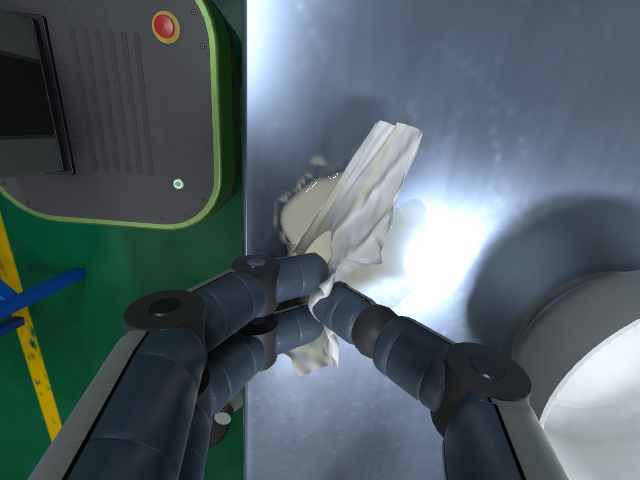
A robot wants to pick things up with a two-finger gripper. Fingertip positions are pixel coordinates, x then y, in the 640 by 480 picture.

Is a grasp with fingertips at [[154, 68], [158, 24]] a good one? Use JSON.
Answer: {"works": false, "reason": "finger_hits_object"}

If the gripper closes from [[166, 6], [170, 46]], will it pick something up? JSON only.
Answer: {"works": true}

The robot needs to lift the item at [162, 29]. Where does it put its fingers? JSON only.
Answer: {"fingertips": [[158, 43], [171, 9]]}

